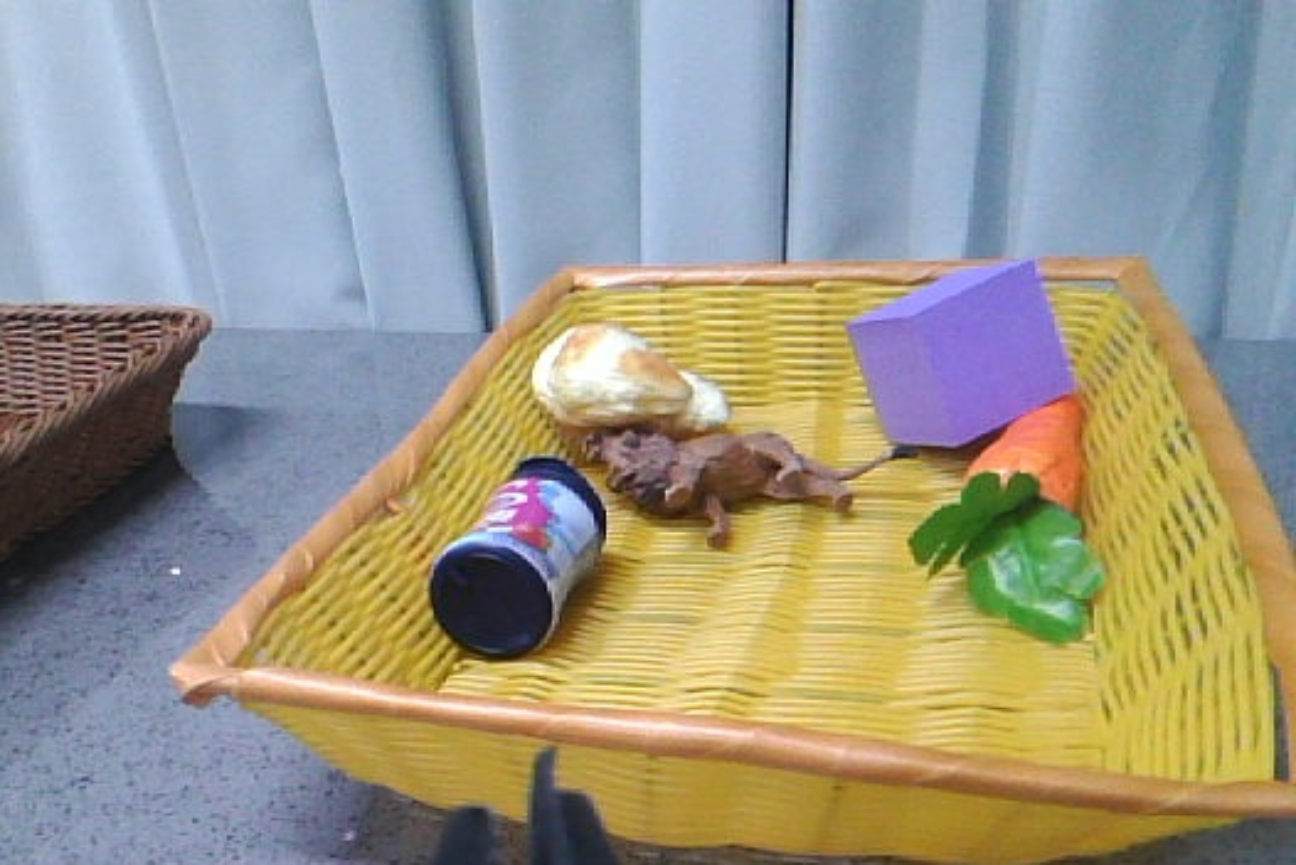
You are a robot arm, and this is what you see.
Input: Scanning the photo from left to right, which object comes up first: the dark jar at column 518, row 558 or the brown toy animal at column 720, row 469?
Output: The dark jar
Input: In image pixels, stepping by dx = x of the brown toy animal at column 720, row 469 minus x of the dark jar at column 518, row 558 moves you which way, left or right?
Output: Right
